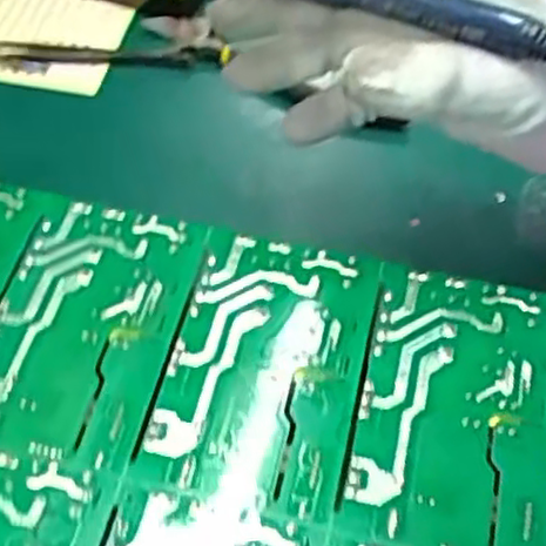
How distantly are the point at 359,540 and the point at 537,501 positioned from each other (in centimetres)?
6.1

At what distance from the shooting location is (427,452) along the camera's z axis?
0.922 feet

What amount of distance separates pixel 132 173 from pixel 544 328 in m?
0.22

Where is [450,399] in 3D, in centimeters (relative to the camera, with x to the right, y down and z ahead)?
(6.2, 4.5, 29.3)

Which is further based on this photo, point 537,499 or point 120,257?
point 120,257

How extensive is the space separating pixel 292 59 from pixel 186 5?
0.16 metres

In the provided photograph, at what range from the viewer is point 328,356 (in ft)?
0.99

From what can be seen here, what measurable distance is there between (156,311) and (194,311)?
0.047 ft

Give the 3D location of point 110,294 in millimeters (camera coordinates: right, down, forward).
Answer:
(-62, 8, 315)

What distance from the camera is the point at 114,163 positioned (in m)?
0.42

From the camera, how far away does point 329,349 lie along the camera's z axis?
12.01 inches

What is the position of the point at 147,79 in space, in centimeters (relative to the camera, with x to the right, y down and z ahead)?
(-6.7, -10.4, 44.2)

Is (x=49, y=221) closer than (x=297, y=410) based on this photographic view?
No

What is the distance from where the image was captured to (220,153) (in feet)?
1.36

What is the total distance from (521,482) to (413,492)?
37mm

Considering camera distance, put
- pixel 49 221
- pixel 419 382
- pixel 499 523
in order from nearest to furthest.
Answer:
pixel 499 523 → pixel 419 382 → pixel 49 221

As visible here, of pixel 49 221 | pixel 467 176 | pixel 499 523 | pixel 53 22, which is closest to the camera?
pixel 499 523

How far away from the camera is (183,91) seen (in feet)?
1.39

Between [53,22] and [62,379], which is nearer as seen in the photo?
[62,379]

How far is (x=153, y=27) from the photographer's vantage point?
0.46 m

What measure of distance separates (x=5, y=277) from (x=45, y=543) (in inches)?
4.19

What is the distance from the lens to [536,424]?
0.29 m

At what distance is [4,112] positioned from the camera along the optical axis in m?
0.43
